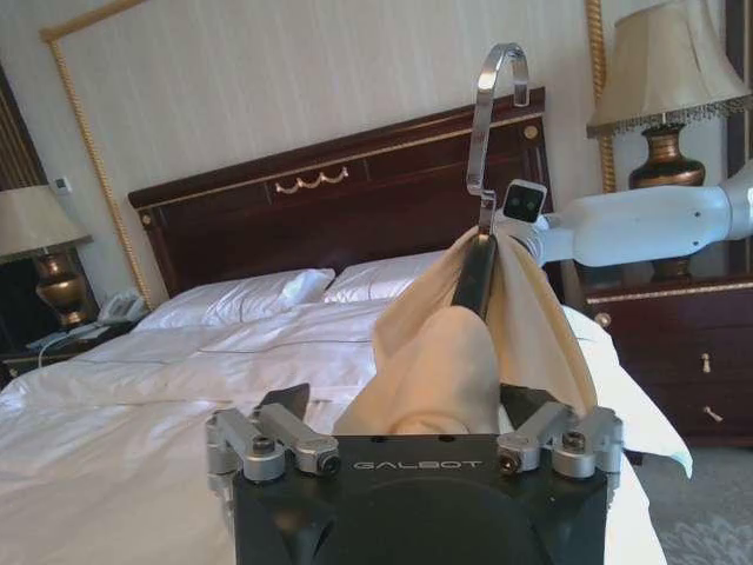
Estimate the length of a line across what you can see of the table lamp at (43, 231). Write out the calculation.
Real size ~ 57.2 cm
Opposite edges: (43, 185), (43, 299)
Size in the image = 299 - 185 = 114 px
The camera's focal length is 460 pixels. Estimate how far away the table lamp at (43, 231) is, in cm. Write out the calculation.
Distance = focal length * real size / size in the image = 460 * 57.2 / 114 = 230.8 cm
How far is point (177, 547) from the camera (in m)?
0.690
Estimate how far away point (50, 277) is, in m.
2.333
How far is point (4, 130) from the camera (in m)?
2.435
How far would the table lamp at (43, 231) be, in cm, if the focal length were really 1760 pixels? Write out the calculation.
Distance = focal length * real size / size in the image = 1760 * 57.2 / 114 = 883.1 cm
